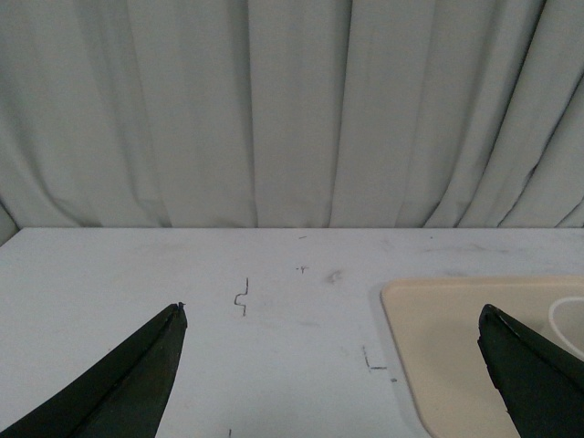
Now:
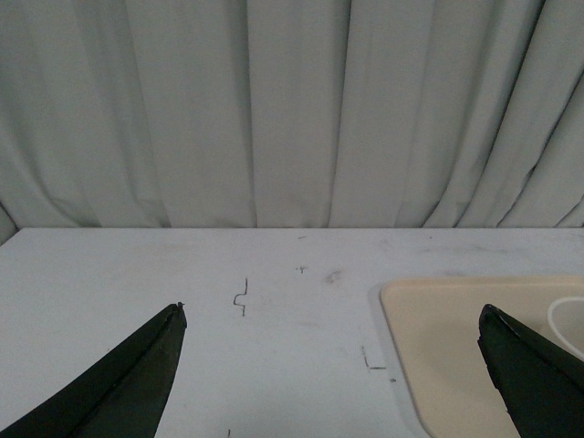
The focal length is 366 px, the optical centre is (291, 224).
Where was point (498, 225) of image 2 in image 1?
[499, 225]
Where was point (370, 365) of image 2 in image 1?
[371, 365]
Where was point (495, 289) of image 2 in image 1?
[495, 289]
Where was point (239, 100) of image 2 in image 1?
[240, 100]
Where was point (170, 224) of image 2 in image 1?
[171, 224]
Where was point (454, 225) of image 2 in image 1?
[455, 225]
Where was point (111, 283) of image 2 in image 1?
[112, 283]
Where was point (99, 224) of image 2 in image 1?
[101, 224]
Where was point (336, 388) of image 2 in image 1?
[337, 387]
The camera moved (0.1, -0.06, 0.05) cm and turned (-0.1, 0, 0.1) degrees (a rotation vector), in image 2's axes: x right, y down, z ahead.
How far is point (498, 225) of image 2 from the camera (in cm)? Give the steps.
Same point in image 1: (499, 225)
Lens distortion: small
Corrected for the turn = (499, 225) rotated by (0.1, 0, -0.1) degrees = (499, 224)
Disparity in x = 499 − 498 = 1 px, too small to triangulate
Depth ≈ 60.6 cm
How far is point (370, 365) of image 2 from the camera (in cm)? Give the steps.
Same point in image 1: (371, 365)
Lens distortion: small
Corrected for the turn = (371, 365) rotated by (0.1, 0, -0.1) degrees = (371, 364)
Disparity in x = 371 − 370 = 1 px, too small to triangulate
Depth ≈ 37.9 cm
